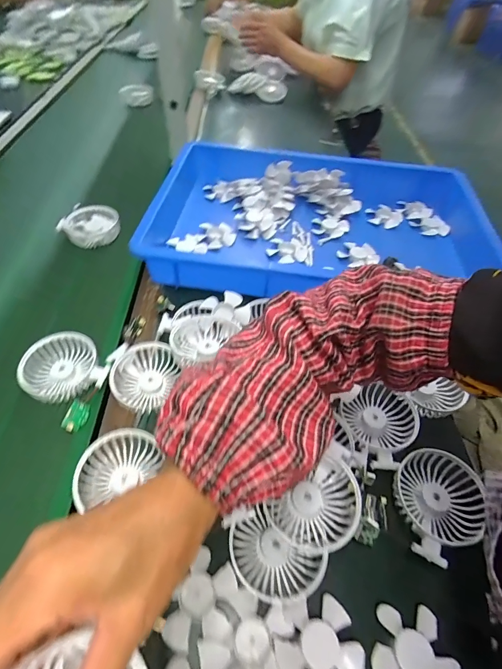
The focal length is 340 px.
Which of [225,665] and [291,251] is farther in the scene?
[291,251]

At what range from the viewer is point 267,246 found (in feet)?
2.009

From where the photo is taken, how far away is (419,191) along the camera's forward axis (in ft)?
2.237

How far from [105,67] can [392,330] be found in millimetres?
1456

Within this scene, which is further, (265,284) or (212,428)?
(265,284)

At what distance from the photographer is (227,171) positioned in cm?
74.4

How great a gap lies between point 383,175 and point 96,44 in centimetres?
135.1

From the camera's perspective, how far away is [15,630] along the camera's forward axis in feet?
0.464

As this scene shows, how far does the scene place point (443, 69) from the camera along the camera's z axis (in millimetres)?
2009

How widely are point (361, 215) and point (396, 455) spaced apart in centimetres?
47.5

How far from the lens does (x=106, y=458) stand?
0.376m

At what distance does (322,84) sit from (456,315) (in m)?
1.113

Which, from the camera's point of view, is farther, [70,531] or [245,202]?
[245,202]

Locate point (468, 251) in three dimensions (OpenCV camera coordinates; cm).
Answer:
(38.4, -14.7, 61.2)

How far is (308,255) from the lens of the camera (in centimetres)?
60.5

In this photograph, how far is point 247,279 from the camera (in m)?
0.500

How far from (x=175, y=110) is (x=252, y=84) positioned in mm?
454

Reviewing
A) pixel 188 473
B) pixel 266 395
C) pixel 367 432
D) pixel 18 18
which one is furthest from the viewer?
pixel 18 18

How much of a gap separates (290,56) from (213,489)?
1318mm

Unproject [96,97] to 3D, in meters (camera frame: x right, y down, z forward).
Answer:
(-0.479, -0.733, 1.046)

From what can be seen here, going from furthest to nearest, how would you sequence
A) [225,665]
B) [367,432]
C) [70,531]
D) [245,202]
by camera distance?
[245,202], [367,432], [225,665], [70,531]

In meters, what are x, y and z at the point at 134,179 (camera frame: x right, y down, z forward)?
(-0.365, -0.484, 1.063)

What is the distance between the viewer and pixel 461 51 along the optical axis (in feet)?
6.845
